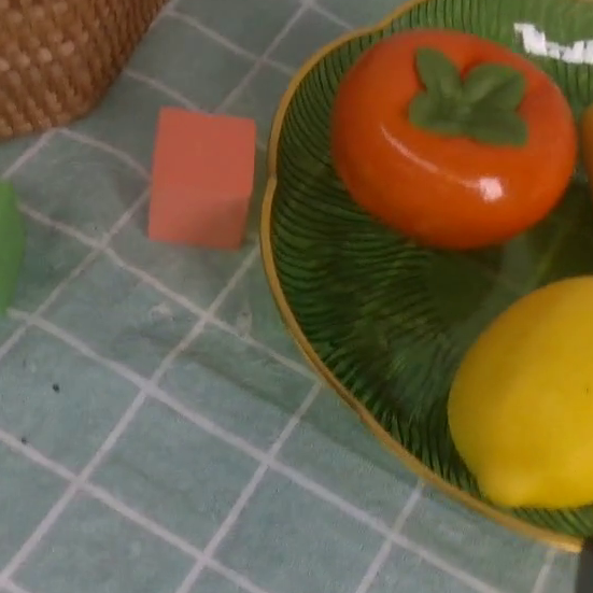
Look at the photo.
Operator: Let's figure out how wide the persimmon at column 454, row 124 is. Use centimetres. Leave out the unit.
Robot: 8.7
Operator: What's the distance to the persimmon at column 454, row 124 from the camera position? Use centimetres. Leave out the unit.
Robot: 33.3
